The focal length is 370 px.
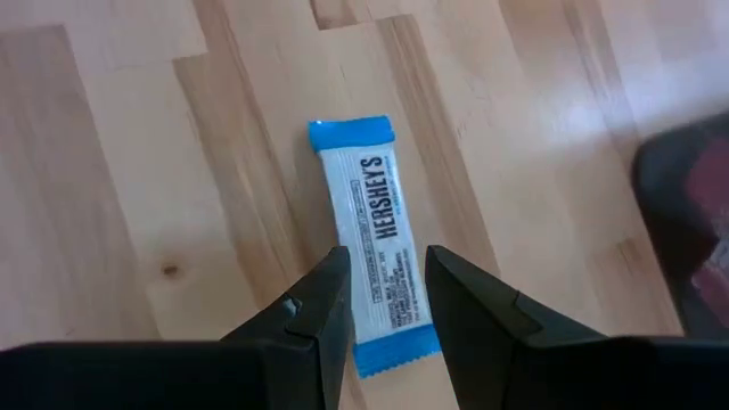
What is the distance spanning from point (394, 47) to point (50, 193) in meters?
0.14

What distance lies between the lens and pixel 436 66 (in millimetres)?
161

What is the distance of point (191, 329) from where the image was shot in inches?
5.02

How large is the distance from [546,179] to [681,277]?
78 mm

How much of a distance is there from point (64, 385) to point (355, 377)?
0.12 meters

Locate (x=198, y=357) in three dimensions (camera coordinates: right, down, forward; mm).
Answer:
(-15, 15, 35)

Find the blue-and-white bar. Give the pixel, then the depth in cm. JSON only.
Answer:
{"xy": [376, 232], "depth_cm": 13.5}

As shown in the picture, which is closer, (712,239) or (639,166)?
(712,239)

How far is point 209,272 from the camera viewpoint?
0.13 metres

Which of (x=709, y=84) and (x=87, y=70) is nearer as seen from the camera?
(x=87, y=70)

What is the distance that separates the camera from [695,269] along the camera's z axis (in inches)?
6.38

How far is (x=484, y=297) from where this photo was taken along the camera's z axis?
0.239ft

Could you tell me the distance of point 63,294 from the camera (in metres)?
0.12

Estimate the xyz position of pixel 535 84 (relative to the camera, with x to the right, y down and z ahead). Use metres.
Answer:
(0.082, -0.055, 0.172)

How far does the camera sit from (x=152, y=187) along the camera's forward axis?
0.13 meters

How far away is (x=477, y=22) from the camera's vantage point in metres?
0.17

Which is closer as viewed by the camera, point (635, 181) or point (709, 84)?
point (635, 181)

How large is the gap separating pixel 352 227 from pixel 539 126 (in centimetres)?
10.3
